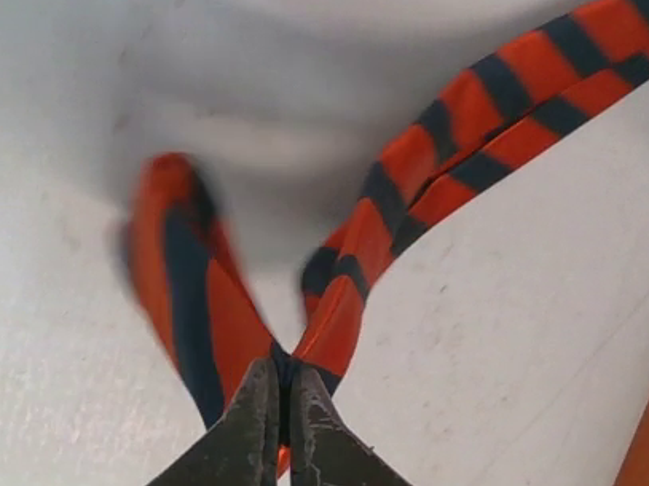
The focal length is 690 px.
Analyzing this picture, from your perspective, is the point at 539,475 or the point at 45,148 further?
the point at 539,475

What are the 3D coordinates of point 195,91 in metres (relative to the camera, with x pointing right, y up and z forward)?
(-0.045, 0.053, 0.243)

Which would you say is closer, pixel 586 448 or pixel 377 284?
pixel 377 284

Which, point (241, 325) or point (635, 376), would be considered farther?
point (635, 376)

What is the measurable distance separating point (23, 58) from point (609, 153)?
30.2 centimetres

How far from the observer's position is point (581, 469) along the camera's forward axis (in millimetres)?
453

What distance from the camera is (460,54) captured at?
307 millimetres

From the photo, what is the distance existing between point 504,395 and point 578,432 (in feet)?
0.29

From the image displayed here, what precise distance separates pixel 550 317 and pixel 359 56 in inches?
7.83

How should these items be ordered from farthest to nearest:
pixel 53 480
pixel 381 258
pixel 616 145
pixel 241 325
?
pixel 616 145 > pixel 381 258 > pixel 53 480 > pixel 241 325

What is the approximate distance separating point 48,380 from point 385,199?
144 mm

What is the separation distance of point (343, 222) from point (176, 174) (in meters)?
0.08

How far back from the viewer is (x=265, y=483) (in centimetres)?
8.2

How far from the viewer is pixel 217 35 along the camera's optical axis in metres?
0.24

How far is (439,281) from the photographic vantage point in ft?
1.10

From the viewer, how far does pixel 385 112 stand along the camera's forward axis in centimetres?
29.2

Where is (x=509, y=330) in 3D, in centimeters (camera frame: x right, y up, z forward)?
(10.0, -4.8, 37.4)

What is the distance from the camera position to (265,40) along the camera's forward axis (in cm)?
25.4

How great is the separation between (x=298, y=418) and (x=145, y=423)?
0.575 ft

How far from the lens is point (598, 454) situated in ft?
1.51

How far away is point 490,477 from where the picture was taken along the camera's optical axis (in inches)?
15.70

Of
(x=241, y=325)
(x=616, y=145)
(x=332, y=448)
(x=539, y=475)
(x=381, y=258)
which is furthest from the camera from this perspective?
(x=539, y=475)

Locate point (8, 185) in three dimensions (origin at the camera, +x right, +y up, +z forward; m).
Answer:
(-0.101, 0.018, 0.216)
